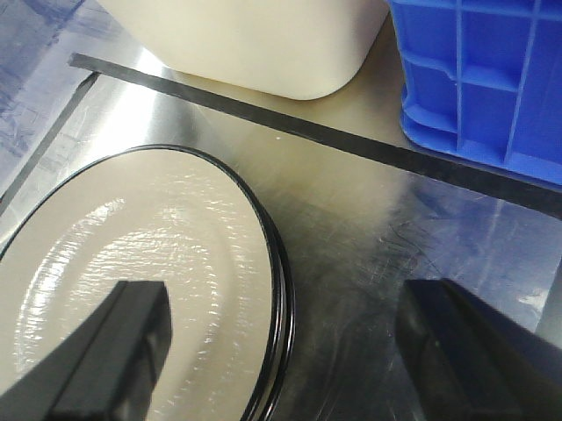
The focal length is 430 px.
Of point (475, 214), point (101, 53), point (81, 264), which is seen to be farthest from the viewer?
point (101, 53)

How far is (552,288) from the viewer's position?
0.809 ft

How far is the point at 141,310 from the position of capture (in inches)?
3.68

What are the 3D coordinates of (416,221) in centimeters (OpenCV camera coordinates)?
(9.0, 1.6, 28.8)

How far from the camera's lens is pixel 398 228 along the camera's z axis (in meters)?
0.290

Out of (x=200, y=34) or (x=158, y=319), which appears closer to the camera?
(x=158, y=319)

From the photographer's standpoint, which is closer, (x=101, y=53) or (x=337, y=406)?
(x=337, y=406)

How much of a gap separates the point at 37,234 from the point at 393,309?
0.849 feet

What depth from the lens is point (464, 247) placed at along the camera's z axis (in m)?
0.271

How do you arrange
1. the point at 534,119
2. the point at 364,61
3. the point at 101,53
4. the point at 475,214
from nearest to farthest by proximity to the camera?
the point at 534,119
the point at 475,214
the point at 364,61
the point at 101,53

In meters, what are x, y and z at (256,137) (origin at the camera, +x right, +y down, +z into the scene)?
(-0.021, -0.051, 0.364)

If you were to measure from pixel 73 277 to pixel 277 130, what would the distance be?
7.59 inches

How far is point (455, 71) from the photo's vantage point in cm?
23.0

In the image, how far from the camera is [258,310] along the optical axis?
0.796 feet

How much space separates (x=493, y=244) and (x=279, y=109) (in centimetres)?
19.6

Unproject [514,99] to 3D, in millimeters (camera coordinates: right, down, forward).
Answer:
(121, -51, 227)

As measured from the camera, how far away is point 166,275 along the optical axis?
11.60 inches

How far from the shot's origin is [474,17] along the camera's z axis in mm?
192

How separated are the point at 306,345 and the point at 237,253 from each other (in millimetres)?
75

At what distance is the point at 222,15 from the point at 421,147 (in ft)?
0.546

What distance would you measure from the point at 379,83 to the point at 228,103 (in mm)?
135

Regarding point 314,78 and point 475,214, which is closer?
point 475,214

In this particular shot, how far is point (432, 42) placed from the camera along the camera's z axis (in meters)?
0.224
